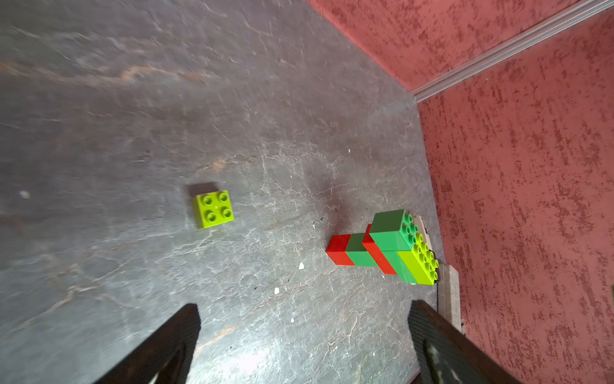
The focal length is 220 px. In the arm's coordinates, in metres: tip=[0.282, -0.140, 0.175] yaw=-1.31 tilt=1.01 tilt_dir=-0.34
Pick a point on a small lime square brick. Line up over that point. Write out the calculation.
Small lime square brick: pixel (213, 209)
Going straight down, the gripper lands at: (195, 285)
Gap right in the image ~ 0.004 m
Gap up in the image ~ 0.068 m
Image right, in the arm's axes = (cos(yaw), sin(yaw)) = (cos(-1.31), sin(-1.31)) = (0.258, -0.966)
Image up, in the arm's axes = (-sin(yaw), cos(yaw)) = (0.966, 0.258)
Move = gap right * image right + gap up * image up = 0.004 * (0.258, -0.966) + 0.068 * (0.966, 0.258) = (0.067, 0.014) m
Goal = tip + move = (0.282, -0.140) + (0.067, 0.014) = (0.349, -0.126) m
Distance to move = sqrt(0.067**2 + 0.014**2) = 0.068 m
Already lined up (within 0.02 m)? 0.068 >= 0.02, so no
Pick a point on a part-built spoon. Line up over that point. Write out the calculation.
Part-built spoon: pixel (384, 250)
Going straight down, the gripper lands at: (195, 285)
Gap right in the image ~ 0.186 m
Gap up in the image ~ 0.033 m
Image right, in the arm's axes = (cos(yaw), sin(yaw)) = (cos(-1.31), sin(-1.31)) = (0.258, -0.966)
Image up, in the arm's axes = (-sin(yaw), cos(yaw)) = (0.966, 0.258)
Move = gap right * image right + gap up * image up = 0.186 * (0.258, -0.966) + 0.033 * (0.966, 0.258) = (0.080, -0.171) m
Goal = tip + move = (0.282, -0.140) + (0.080, -0.171) = (0.362, -0.311) m
Distance to move = sqrt(0.080**2 + (-0.171)**2) = 0.189 m
Already lined up (within 0.02 m)? 0.189 >= 0.02, so no
